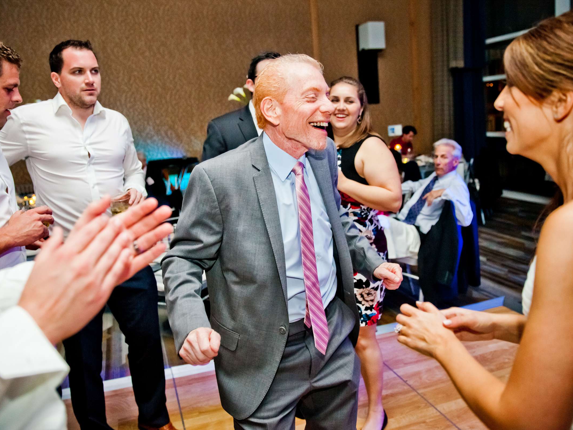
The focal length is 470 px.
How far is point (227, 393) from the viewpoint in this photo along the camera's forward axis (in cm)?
151

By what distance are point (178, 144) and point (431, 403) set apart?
14.6 ft

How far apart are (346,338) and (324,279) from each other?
0.87 feet

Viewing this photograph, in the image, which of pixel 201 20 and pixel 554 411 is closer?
pixel 554 411

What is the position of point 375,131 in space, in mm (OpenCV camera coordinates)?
(460, -430, 2436)

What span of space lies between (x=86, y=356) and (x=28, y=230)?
81cm

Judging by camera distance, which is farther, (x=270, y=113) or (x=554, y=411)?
(x=270, y=113)

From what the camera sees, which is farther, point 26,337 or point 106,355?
point 106,355

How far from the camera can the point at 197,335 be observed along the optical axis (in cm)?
127

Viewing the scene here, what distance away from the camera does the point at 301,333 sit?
1.56m

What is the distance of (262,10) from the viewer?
20.1 feet

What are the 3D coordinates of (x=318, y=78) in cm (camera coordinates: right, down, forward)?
(11, -46, 160)

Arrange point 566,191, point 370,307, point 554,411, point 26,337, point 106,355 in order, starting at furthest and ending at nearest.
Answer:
point 106,355 > point 370,307 > point 566,191 > point 554,411 > point 26,337

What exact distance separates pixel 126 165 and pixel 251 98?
95 cm

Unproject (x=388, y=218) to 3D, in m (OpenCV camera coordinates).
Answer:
(0.78, 0.03, 3.60)

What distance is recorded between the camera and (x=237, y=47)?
6.07 meters

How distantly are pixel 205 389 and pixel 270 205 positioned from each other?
1.74 m

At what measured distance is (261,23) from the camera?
6.15 metres

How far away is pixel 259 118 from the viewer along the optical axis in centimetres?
165

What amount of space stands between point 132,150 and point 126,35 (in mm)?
3465

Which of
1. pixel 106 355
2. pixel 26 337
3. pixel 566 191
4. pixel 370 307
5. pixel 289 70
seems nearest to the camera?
pixel 26 337

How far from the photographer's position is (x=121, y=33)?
18.3 feet

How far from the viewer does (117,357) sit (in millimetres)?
3222
